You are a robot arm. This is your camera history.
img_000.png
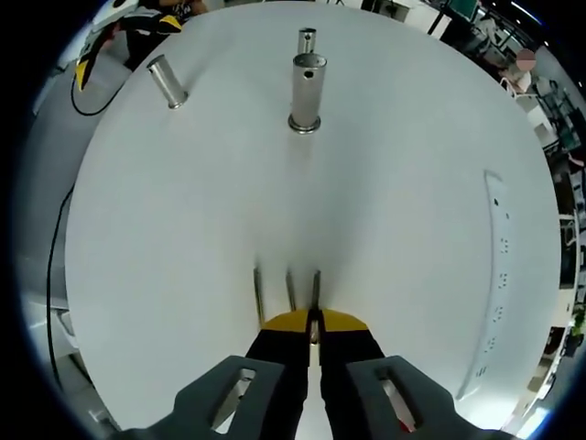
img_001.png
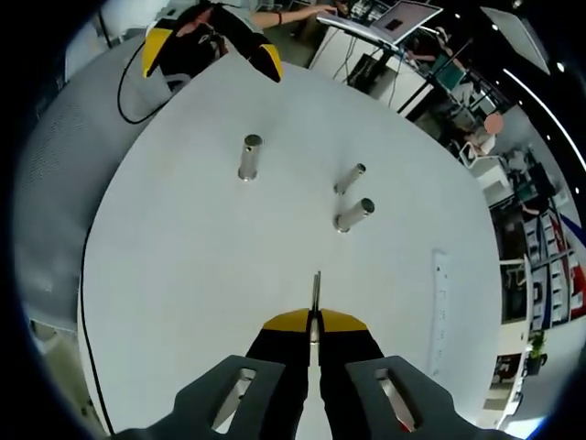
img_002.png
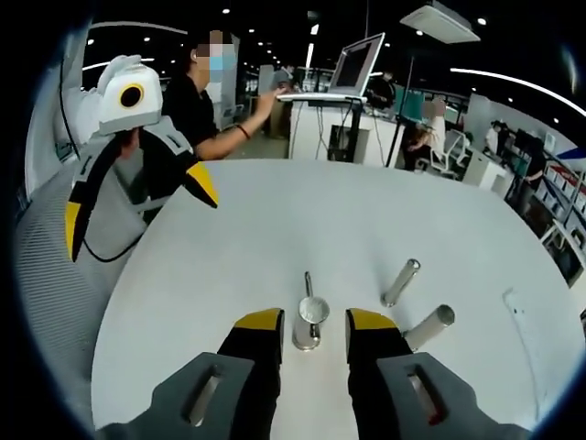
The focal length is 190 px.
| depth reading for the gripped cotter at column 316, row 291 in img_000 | 125 mm |
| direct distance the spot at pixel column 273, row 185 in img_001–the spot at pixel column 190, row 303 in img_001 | 179 mm |
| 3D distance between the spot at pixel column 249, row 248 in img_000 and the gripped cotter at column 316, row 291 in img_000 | 53 mm |
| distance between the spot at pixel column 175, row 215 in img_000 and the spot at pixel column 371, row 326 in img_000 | 170 mm |
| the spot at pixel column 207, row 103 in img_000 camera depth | 146 mm |
